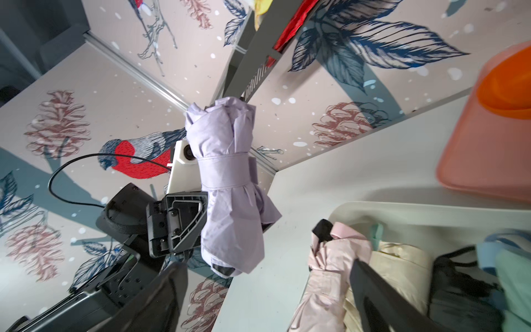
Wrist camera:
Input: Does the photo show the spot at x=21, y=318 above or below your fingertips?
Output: Below.
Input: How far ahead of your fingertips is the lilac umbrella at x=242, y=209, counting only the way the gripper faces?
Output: 79 mm.
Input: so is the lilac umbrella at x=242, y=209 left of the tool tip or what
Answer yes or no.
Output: Yes.
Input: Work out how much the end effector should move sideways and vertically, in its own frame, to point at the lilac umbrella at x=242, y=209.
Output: Left by 24 mm and down by 28 mm.
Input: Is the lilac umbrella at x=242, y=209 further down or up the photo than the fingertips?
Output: Up.
